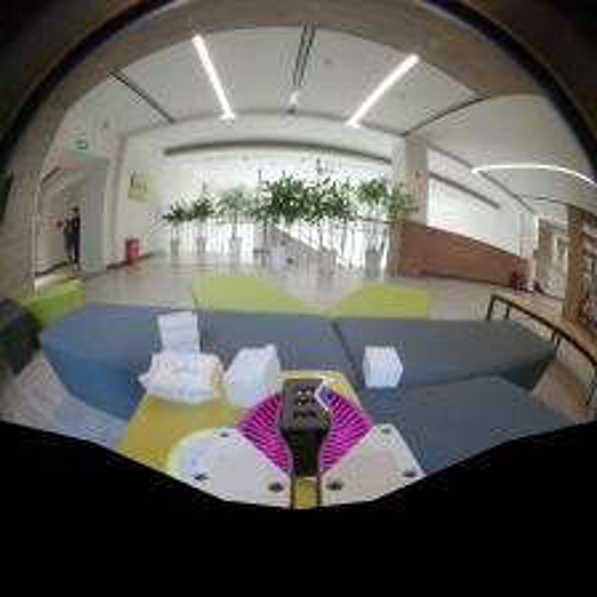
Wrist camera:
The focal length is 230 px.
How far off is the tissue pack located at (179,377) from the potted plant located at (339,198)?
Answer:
From the potted plant located at (339,198) to the tissue pack located at (179,377) it is 4074 millimeters.
